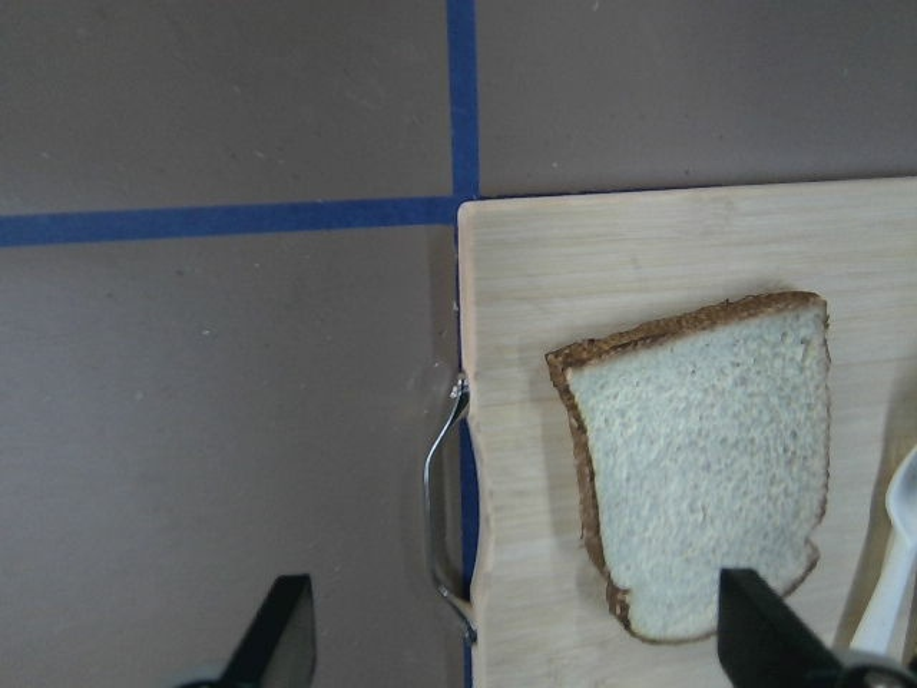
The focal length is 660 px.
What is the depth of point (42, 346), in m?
0.224
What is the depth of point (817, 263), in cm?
26.2
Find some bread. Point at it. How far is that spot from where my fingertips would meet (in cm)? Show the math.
Where the fingertips would meet: at (511, 588), depth ≈ 16.0 cm
Bread: at (698, 409), depth ≈ 25.1 cm
Ahead = object depth - fingertip depth = 25.1 - 16.0 = 9.1 cm
Right of the fingertips ≈ 7.7 cm
Down from the fingertips ≈ -3.4 cm
Total distance = sqrt(ahead^2 + right^2 + down^2) = sqrt(9.1^2 + 7.7^2 + (-3.4)^2) = 12.4 cm
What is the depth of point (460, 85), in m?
0.230
